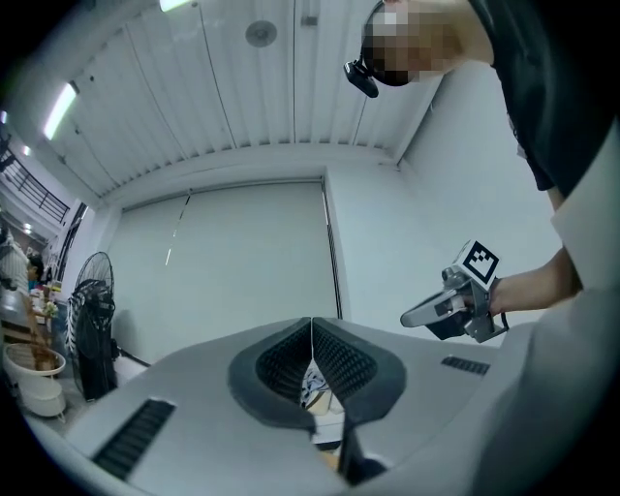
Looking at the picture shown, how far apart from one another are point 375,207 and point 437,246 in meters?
0.762

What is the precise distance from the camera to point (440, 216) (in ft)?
3.901

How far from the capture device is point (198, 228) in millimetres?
1373

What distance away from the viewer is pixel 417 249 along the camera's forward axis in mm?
1190

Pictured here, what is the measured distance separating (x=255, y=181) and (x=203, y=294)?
1.366 m

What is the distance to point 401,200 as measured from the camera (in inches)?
56.04

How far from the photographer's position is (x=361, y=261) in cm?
110.4

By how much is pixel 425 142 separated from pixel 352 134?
0.871 meters

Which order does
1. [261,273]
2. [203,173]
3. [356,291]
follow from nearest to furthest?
[356,291] < [261,273] < [203,173]

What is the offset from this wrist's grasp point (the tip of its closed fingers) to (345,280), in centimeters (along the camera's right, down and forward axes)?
(24.9, 20.7, 97.6)

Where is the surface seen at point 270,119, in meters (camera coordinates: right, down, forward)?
(-0.437, -1.360, 1.239)

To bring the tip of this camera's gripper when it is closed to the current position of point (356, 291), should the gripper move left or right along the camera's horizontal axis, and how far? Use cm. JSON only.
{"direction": "right", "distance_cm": 31.2}

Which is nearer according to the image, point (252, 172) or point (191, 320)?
point (191, 320)

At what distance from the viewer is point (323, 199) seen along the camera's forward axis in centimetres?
161.0

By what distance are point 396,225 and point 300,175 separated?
1.201 meters

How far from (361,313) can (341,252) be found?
49.1 cm

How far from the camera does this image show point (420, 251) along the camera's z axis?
1185 millimetres

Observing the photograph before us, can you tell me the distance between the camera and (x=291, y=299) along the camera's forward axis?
1.187 m

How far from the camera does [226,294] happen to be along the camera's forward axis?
1151 mm

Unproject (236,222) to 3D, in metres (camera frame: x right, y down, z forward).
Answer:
(-0.788, -0.256, 1.430)

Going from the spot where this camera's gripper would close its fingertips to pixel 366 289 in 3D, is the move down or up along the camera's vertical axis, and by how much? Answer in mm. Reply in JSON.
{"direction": "down", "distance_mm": 262}

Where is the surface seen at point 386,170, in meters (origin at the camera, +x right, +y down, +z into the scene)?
(0.939, -0.958, 1.611)

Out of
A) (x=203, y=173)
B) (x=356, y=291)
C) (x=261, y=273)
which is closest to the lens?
(x=356, y=291)

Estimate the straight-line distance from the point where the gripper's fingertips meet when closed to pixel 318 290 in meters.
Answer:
1.173

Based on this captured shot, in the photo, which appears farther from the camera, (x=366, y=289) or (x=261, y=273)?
(x=261, y=273)

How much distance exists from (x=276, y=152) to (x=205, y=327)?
76.22 inches

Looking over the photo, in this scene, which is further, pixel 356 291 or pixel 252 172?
pixel 252 172
